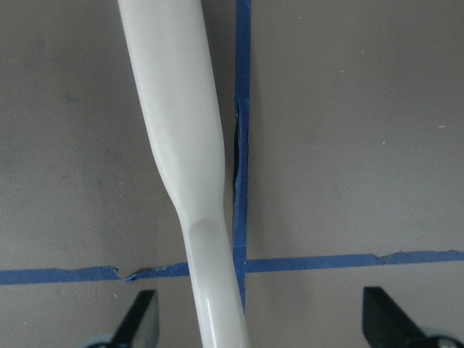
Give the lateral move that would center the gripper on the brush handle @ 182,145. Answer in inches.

1.5 left

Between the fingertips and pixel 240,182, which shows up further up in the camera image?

pixel 240,182

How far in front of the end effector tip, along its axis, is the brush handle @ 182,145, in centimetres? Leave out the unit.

1.6

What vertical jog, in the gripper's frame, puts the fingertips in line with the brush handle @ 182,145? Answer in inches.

2.8 up

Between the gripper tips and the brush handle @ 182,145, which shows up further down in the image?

the gripper tips

